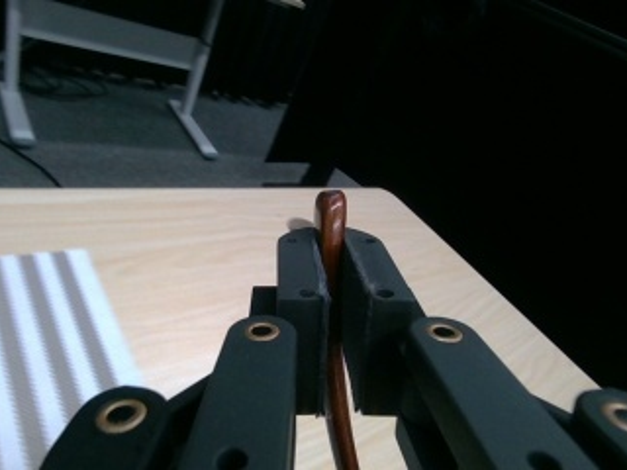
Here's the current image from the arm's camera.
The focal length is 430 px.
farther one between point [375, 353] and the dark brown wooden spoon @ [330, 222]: The dark brown wooden spoon @ [330, 222].
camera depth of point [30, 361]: 25.3 cm.
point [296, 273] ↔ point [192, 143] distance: 196.0 cm.
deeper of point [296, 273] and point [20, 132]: Point [20, 132].
